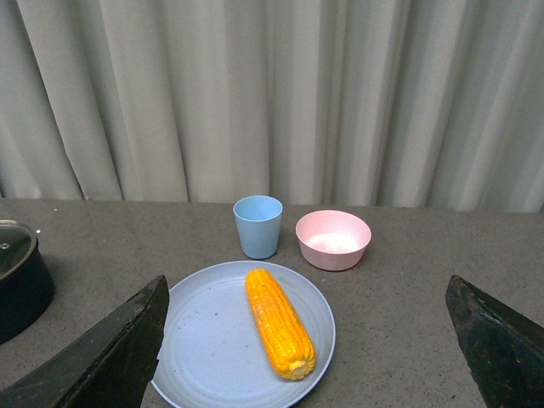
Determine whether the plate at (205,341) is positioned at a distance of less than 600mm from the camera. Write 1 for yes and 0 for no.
1

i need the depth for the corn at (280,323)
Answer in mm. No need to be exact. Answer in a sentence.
The camera sees the corn at (280,323) at a depth of 380mm.

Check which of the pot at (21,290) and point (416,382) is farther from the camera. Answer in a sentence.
Comparing the pot at (21,290) with point (416,382), the object at greater depth is the pot at (21,290).

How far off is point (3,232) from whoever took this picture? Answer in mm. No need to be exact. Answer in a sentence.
Point (3,232) sits 478mm from the camera.

